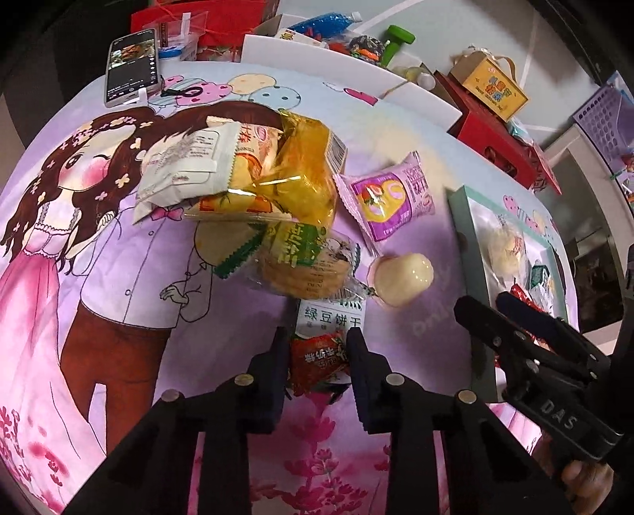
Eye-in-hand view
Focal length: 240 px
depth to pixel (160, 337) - 12.3 cm.
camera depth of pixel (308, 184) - 14.6 cm.
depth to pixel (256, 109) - 20.9 cm.
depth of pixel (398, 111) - 29.9 cm.
